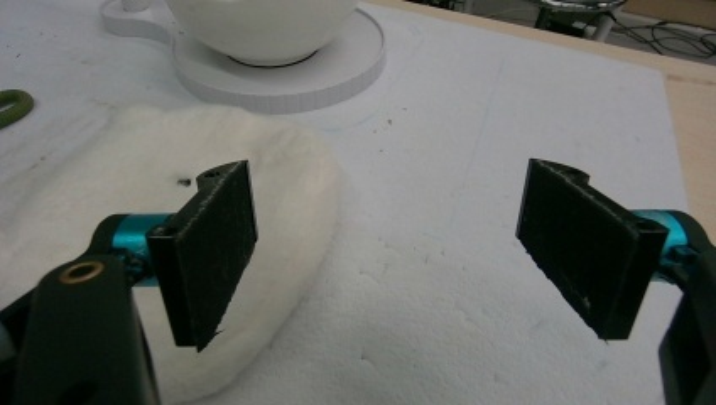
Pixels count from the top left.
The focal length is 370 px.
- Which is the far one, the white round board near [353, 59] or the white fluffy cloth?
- the white round board
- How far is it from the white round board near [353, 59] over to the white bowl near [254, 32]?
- 8 cm
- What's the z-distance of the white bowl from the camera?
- 22 cm
